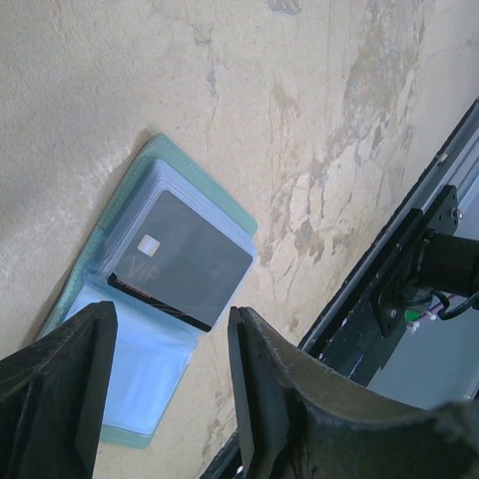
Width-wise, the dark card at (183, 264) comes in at 0.054 m.
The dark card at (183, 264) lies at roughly 0.232 m from the camera.
